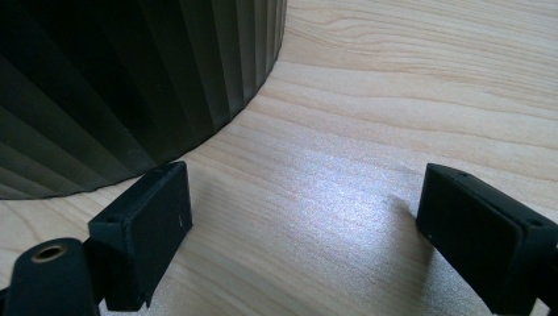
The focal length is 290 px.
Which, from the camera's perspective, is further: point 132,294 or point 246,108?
point 246,108

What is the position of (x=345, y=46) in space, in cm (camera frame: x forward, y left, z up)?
(14.3, -3.4, 5.6)

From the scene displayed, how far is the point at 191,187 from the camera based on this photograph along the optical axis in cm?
10.7

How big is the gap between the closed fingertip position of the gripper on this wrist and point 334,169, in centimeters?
1.3

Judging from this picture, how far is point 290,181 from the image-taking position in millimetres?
108

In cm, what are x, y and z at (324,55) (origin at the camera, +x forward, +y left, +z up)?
(14.0, -2.2, 5.0)

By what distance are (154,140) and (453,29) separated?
0.516ft

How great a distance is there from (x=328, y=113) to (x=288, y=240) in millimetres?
56

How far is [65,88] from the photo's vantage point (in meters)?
0.064

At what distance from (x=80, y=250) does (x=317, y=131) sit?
0.292 feet

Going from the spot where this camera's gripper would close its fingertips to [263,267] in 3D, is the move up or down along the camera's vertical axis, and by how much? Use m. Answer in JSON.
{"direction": "down", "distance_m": 0.029}

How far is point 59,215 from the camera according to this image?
0.102 metres

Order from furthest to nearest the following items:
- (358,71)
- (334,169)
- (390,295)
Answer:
(358,71), (334,169), (390,295)

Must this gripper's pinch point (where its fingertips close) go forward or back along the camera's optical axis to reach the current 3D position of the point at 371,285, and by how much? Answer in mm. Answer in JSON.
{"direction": "back", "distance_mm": 21}

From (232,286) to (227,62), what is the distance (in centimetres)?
7.2

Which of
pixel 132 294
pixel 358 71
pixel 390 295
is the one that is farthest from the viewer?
pixel 358 71

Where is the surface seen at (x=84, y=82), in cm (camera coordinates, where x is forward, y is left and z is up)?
(6.5, 4.5, 1.7)

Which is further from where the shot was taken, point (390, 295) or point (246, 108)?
point (246, 108)

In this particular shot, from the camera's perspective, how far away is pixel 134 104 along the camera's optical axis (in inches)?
3.08

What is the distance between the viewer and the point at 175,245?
80 mm

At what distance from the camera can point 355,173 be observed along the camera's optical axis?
11.0 centimetres

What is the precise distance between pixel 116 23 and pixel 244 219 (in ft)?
0.225

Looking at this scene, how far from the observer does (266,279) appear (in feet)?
0.301

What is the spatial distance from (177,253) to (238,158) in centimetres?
4.1

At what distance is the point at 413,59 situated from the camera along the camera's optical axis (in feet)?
0.456

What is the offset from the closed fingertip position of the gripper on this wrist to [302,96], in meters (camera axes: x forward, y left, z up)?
(0.015, -0.002, 0.034)

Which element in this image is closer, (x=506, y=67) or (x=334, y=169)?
(x=334, y=169)
